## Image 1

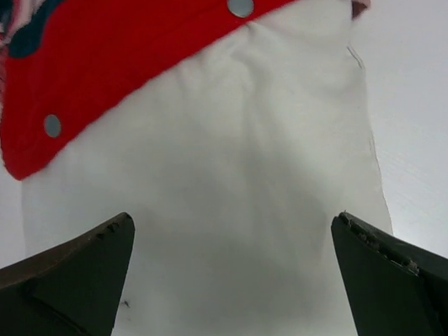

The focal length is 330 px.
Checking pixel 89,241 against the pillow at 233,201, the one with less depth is pixel 89,241.
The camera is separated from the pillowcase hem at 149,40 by 18 centimetres.
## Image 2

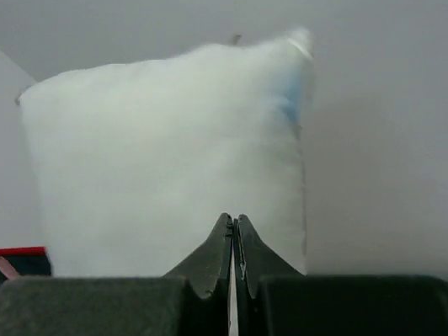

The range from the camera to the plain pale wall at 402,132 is 51 centimetres.
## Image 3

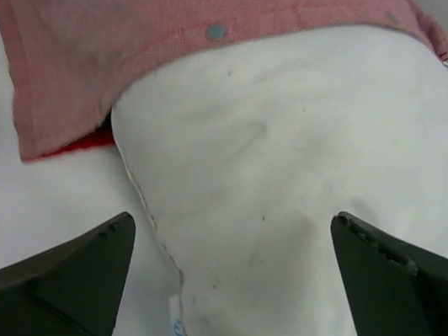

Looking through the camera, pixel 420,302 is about 8 centimetres away.
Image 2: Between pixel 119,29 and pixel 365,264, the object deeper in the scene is pixel 365,264.
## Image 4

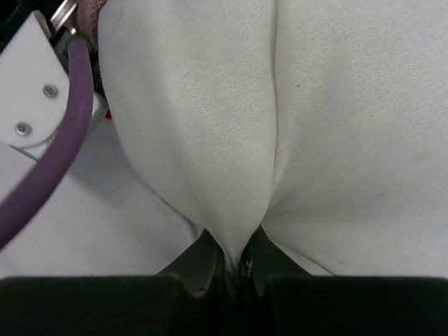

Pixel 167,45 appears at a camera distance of 11 centimetres.
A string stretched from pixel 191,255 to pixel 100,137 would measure 22 centimetres.
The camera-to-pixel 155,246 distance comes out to 25 centimetres.
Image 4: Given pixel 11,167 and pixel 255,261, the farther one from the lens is pixel 11,167.
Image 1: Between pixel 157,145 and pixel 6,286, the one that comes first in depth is pixel 6,286.
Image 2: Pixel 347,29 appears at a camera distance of 44 centimetres.
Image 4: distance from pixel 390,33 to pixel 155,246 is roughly 21 centimetres
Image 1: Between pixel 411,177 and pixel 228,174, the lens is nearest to pixel 228,174.
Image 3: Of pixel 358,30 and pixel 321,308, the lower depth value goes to pixel 321,308.
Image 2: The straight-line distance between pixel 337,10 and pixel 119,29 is 42 centimetres.
